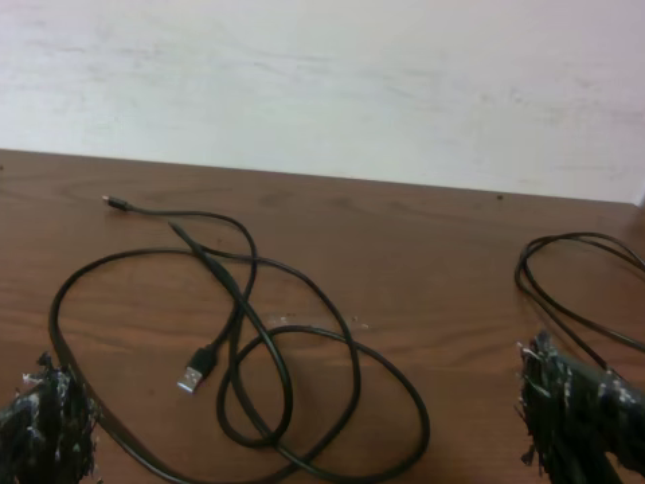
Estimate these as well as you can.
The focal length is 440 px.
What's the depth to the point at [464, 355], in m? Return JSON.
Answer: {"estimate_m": 0.354}
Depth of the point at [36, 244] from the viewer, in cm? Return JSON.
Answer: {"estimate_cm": 39.4}
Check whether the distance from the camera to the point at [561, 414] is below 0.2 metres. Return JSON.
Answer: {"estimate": true}
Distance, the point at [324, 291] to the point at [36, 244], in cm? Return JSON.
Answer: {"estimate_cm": 27.6}
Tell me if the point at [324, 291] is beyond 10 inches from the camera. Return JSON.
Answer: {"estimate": true}
